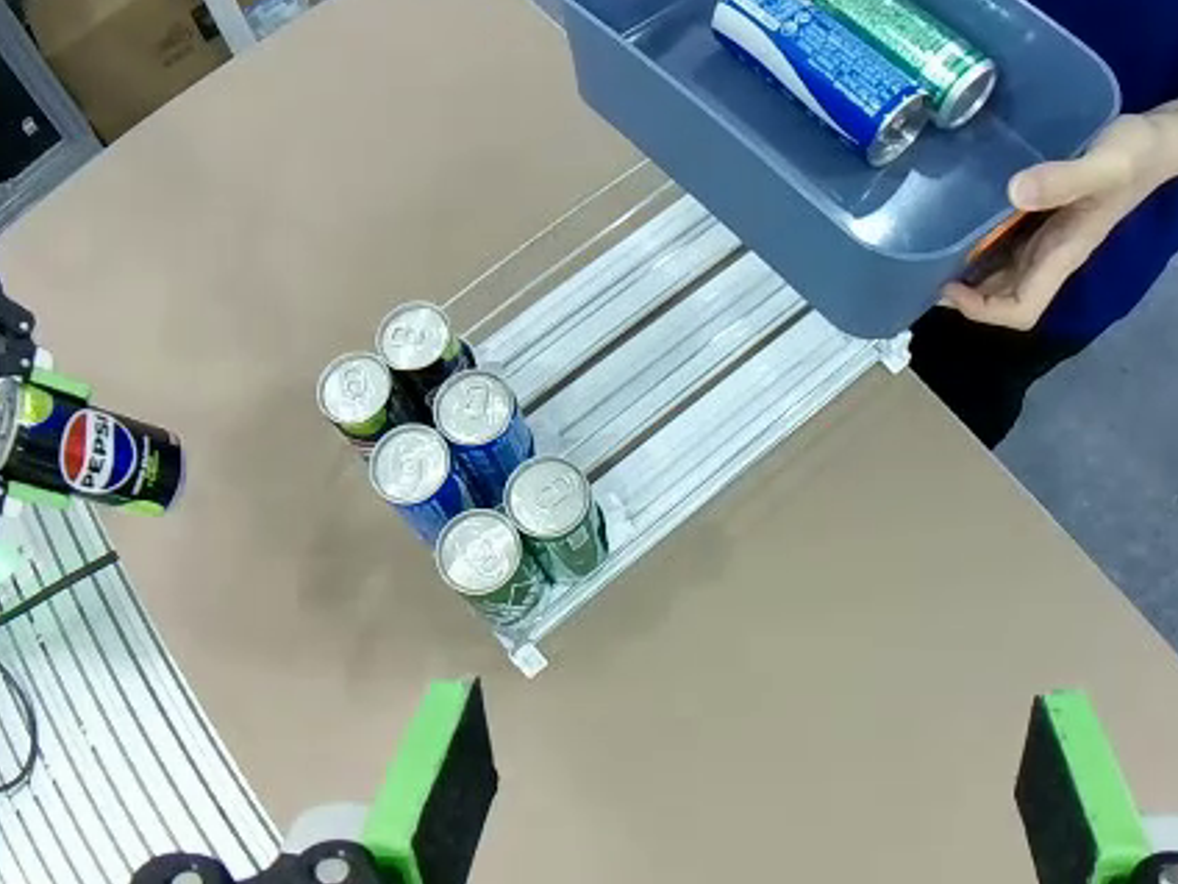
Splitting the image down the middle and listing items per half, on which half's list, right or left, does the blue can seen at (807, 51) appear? Right.
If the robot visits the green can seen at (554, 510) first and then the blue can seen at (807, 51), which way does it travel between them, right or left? Right.
